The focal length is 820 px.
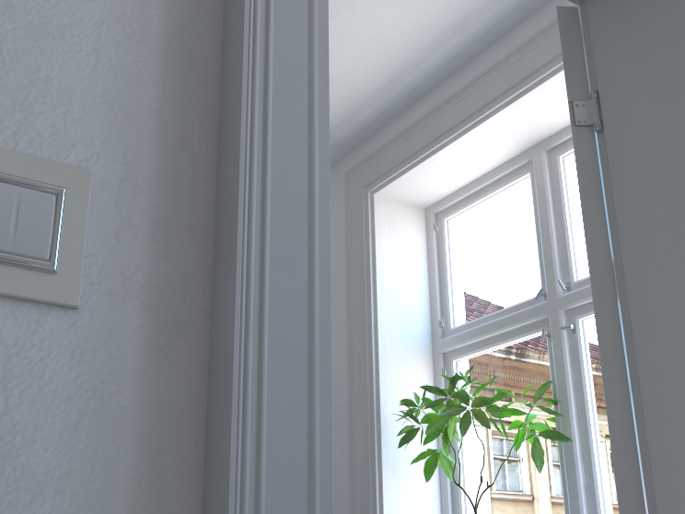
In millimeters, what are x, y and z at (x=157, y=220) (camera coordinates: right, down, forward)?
(-169, -33, 739)

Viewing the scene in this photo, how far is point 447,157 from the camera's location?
3.39 meters

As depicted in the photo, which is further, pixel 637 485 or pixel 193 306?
pixel 637 485

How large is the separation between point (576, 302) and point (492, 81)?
0.87m

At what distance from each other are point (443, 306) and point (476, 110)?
906 mm

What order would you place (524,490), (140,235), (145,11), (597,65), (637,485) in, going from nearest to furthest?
(140,235), (145,11), (637,485), (597,65), (524,490)

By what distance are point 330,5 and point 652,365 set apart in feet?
6.54

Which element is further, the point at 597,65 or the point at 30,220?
the point at 597,65

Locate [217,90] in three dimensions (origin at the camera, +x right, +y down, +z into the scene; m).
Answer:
(-0.13, -0.17, 0.83)

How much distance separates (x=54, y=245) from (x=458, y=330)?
116 inches

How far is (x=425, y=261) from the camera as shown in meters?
3.72

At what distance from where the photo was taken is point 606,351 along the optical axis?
4.55 feet

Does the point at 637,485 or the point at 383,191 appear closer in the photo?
the point at 637,485

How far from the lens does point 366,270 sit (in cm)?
356

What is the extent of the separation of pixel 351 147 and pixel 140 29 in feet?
10.1

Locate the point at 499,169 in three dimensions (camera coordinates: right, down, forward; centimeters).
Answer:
(65, -36, 346)

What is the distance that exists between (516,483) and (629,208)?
75.0 inches

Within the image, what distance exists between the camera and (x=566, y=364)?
2.95m

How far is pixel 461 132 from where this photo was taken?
10.6ft

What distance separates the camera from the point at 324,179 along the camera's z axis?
0.81 meters

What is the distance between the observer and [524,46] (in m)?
3.00

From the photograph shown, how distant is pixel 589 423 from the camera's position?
2846 mm

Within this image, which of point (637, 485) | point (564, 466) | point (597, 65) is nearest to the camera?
point (637, 485)
